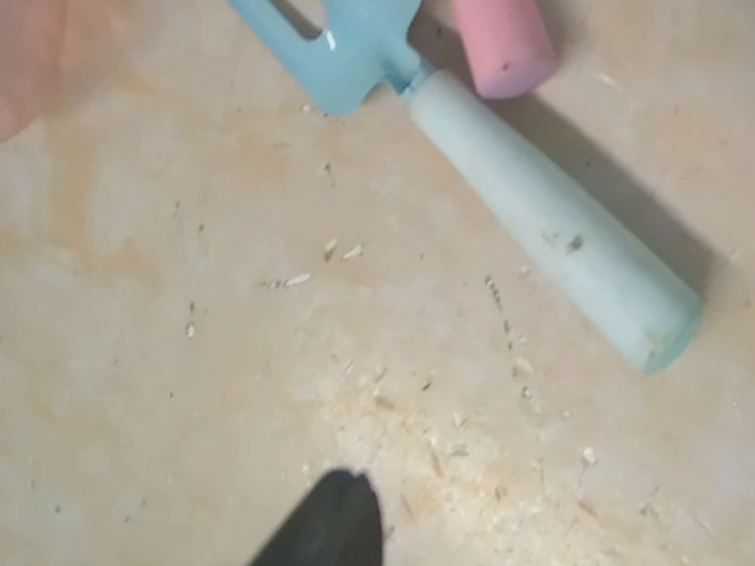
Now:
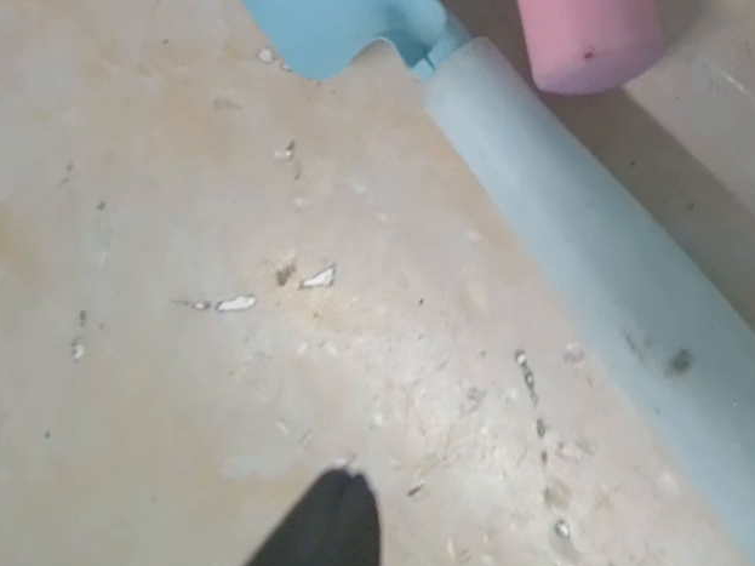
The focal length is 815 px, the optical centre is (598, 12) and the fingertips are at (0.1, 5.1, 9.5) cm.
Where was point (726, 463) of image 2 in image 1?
[607, 299]
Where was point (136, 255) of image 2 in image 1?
[226, 257]
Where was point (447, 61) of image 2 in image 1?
[422, 85]
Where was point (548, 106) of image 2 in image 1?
[489, 107]
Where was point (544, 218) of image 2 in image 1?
[489, 173]
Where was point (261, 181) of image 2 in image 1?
[308, 193]
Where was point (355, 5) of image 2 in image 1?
[362, 63]
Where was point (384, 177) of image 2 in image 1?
[390, 176]
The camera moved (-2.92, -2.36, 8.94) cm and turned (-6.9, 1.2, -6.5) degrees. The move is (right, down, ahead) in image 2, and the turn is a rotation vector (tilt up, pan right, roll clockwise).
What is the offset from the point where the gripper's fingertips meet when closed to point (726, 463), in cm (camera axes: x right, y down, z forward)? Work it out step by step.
Match in image 1: (607, 299)
Lens distortion: small
With the camera's turn undone = (607, 299) rotated by (6.9, -1.2, 6.5) degrees = (564, 191)
Parallax in y = 191 − 463 = -272 px
Pixels from centre = 191 − 12 = 179 px
Depth = (focal length × move down − pixels from centre × move ahead) / parallax = (815 × (-2.36) − 179 × 8.94) / (-272) = (-1923.4 − 1600.26) / (-272) = -3523.66 / (-272) = 13.0 cm
Right of the camera ≈ 2.0 cm
Down from the camera ≈ 6.7 cm
From the fingertips = (right, down, depth) − fingertips = (2.0, 6.7, 13.0) − (0.1, 5.1, 9.5) = (1.9, 1.6, 3.5) cm
Between the fingers? no
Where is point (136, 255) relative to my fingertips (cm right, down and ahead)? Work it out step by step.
Match in image 1: (226, 257)
Lens distortion: small
With the camera's turn undone = (226, 257) rotated by (6.9, -1.2, 6.5) degrees = (195, 112)
Parallax in y = 112 − 255 = -143 px
Pixels from centre = 112 − 12 = 100 px
Depth = (focal length × move down − pixels from centre × move ahead) / parallax = (815 × (-2.36) − 100 × 8.94) / (-143) = (-1923.4 − 894) / (-143) = -2817.4 / (-143) = 19.7 cm
Right of the camera ≈ -11.2 cm
Down from the camera ≈ 5.4 cm
From the fingertips = (right, down, depth) − fingertips = (-11.2, 5.4, 19.7) − (0.1, 5.1, 9.5) = (-11.3, 0.3, 10.2) cm
Between the fingers? no
